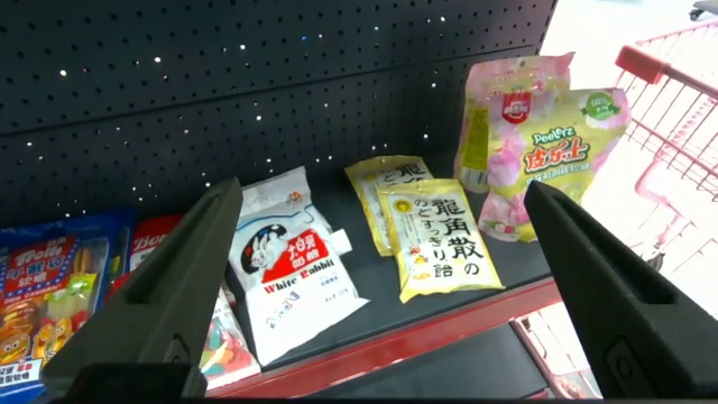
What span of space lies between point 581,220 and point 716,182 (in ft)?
1.60

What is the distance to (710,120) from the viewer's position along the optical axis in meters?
0.43

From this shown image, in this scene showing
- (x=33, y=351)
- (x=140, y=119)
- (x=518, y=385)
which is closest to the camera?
(x=33, y=351)

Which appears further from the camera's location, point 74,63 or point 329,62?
point 329,62

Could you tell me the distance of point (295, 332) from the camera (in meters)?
0.42

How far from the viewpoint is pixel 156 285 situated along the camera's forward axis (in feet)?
0.28

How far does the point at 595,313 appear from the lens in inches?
3.55

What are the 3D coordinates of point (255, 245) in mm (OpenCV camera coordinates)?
(-128, 45, 460)

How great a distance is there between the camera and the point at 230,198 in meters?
0.12

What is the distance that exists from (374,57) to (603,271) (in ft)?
1.62

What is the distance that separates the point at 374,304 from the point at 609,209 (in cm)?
39.6

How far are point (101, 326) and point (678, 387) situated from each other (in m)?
0.11

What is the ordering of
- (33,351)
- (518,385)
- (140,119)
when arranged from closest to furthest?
(33,351), (140,119), (518,385)

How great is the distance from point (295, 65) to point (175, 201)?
27.4 cm

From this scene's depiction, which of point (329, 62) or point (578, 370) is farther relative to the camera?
point (578, 370)

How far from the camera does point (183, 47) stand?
1.427 feet

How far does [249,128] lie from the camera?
20.67 inches

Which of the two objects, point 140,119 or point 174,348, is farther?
point 140,119

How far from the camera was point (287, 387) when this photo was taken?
422mm

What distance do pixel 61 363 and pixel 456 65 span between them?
1.991ft

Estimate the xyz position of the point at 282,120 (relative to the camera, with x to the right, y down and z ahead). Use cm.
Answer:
(-10.9, -12.8, 53.4)

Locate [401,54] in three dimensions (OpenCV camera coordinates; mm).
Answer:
(64, -225, 533)

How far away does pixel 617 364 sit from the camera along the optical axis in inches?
3.23
